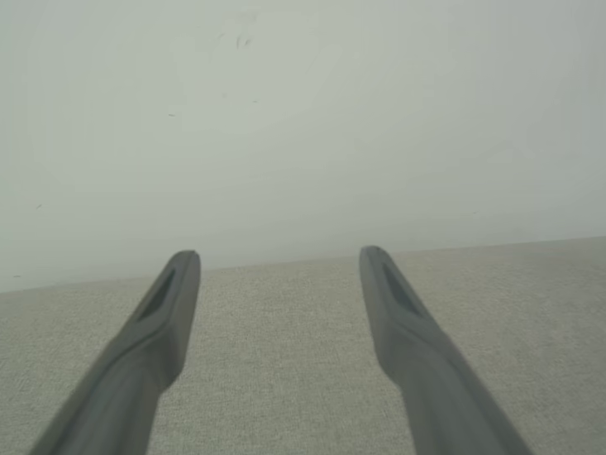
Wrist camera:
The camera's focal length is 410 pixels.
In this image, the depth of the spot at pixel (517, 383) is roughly 11 inches.
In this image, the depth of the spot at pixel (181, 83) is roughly 22 inches.
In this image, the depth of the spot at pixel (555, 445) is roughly 10 inches.
